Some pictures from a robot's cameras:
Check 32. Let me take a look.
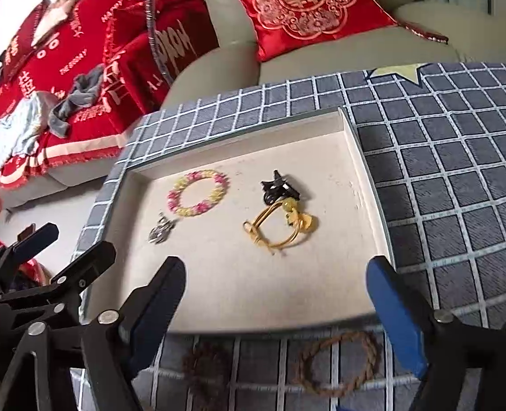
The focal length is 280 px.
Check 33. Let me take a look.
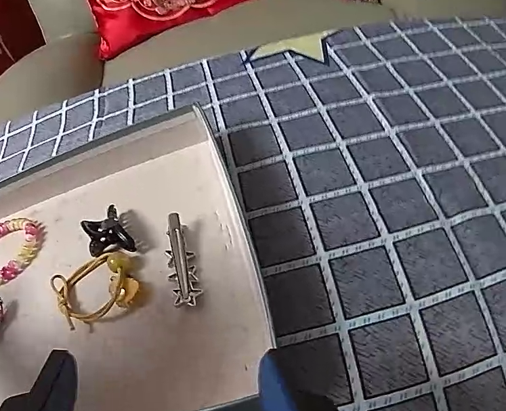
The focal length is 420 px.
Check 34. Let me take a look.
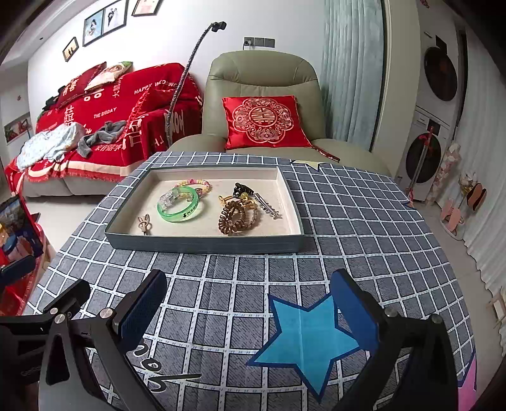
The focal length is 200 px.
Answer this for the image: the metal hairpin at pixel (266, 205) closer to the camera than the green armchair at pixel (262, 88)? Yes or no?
Yes.
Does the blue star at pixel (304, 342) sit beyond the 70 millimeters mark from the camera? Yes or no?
Yes.
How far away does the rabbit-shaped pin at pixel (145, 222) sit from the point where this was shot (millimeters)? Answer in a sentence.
The rabbit-shaped pin at pixel (145, 222) has a depth from the camera of 296 millimeters.
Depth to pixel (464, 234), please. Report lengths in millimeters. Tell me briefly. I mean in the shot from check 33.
The image puts pixel (464, 234) at a depth of 224 millimeters.
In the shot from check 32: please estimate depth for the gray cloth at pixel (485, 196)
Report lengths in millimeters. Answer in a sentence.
Looking through the camera, the gray cloth at pixel (485, 196) is about 187 millimeters away.
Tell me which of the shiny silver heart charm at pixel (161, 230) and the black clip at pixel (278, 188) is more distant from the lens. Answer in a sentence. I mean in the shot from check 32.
For the shiny silver heart charm at pixel (161, 230) versus the black clip at pixel (278, 188), the deeper object is the shiny silver heart charm.
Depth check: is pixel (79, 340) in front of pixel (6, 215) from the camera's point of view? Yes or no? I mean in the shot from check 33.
Yes.
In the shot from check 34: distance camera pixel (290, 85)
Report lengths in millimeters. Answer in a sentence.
Relative to the camera, pixel (290, 85) sits at a depth of 1017 millimeters.
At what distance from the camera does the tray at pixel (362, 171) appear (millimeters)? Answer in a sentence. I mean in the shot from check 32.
From the lens, the tray at pixel (362, 171) is about 230 millimeters away.
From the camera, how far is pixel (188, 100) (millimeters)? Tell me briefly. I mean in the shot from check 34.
Pixel (188, 100) lies at roughly 1260 millimeters from the camera.
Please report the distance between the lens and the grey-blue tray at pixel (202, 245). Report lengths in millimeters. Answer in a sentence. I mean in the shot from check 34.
From the lens, the grey-blue tray at pixel (202, 245) is about 247 millimeters away.
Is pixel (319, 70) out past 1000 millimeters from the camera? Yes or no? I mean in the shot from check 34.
Yes.
